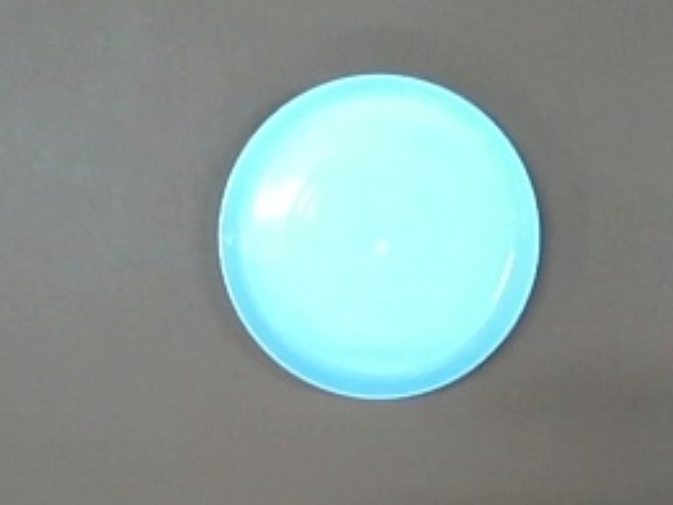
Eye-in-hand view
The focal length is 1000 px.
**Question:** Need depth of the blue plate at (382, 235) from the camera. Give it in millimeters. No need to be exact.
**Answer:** 596 millimeters

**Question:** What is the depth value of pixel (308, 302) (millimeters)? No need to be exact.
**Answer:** 599 millimeters

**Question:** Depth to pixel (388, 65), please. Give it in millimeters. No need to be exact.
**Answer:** 603 millimeters

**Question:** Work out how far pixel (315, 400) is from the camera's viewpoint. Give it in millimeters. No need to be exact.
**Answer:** 603 millimeters

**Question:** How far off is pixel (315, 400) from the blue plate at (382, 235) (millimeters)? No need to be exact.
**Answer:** 107 millimeters

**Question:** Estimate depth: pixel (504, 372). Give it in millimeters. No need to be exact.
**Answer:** 598 millimeters

